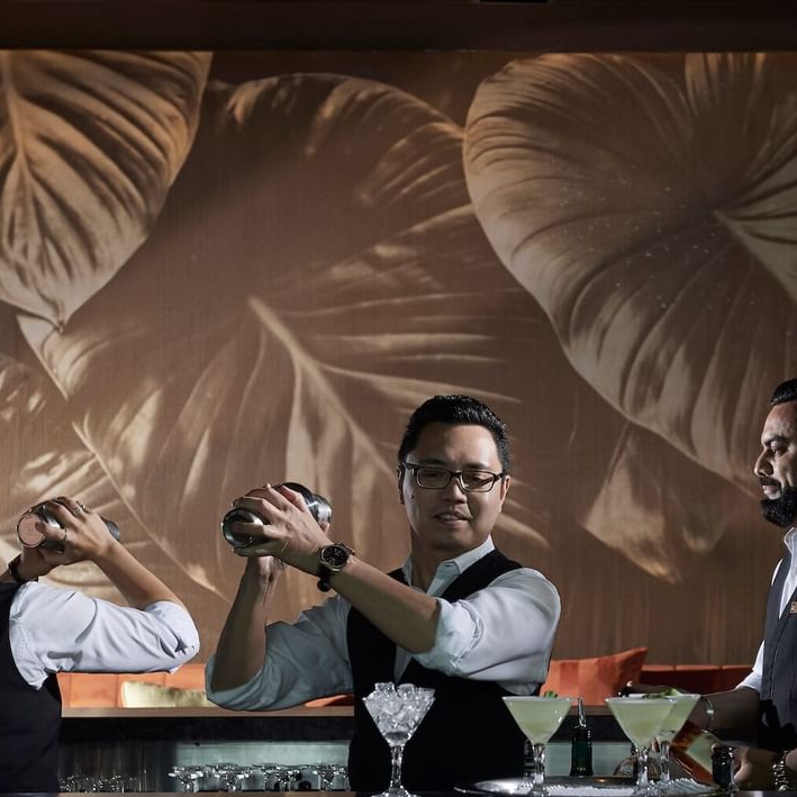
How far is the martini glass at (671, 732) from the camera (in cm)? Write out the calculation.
Edges: (691, 693), (659, 779)
True size ≈ 10.8 cm
Size in the image = √((691 - 659)² + (779 - 693)²) = 92 px
Focal length ≈ 1500 px
Depth = focal length × true size / size in the image = 1500 × 10.8 / 92 = 176.1 cm
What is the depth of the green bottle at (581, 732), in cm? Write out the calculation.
Edges: (580, 697), (580, 777)
True size ≈ 9.9 cm
Size in the image = 777 - 697 = 80 px
Depth = focal length × true size / size in the image = 1500 × 9.9 / 80 = 185.6 cm
